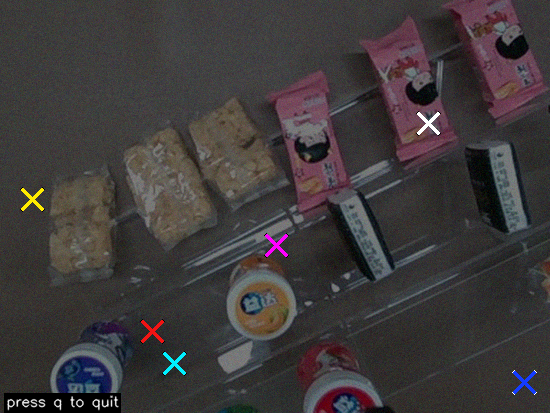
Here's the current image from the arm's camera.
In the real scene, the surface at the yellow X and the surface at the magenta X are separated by 27 centimetres, point to point.
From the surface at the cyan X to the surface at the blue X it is 40 centimetres.
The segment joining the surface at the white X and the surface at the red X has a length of 36 centimetres.
